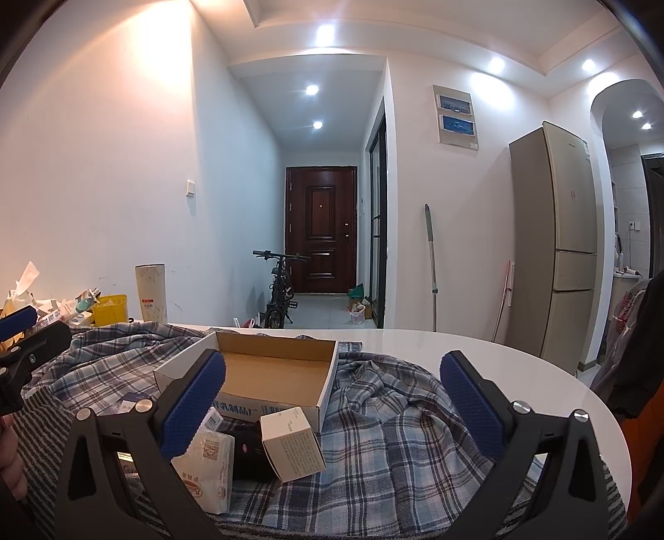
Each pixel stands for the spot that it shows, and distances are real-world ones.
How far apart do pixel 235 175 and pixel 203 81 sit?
0.950 metres

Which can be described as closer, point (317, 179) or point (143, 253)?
point (143, 253)

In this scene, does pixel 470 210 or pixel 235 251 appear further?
pixel 235 251

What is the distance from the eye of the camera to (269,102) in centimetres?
225.4

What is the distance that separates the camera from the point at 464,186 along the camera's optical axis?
4.905 feet

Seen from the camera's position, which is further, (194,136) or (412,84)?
(412,84)

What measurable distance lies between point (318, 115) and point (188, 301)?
2567 mm

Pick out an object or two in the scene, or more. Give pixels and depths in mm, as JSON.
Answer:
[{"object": "white pouch", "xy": [208, 465], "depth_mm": 140}, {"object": "empty shallow cardboard box", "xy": [270, 374], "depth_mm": 379}, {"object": "white table", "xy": [477, 357], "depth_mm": 429}, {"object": "plaid cloth", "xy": [374, 416], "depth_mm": 268}, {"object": "white carton", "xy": [293, 443], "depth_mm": 174}]

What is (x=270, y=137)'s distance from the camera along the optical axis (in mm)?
2999

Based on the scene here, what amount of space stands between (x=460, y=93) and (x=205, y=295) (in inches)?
94.09

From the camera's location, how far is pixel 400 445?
0.710ft

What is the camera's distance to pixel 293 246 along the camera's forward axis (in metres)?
4.280

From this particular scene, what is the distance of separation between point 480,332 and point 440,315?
39.2cm

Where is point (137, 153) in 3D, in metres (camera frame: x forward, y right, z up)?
(0.784, -0.856, 0.545)

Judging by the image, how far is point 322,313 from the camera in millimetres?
3307

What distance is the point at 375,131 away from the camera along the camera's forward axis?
8.161 ft

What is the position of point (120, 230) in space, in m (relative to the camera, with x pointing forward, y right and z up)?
(0.770, -0.862, 0.191)

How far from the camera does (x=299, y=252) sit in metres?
4.294
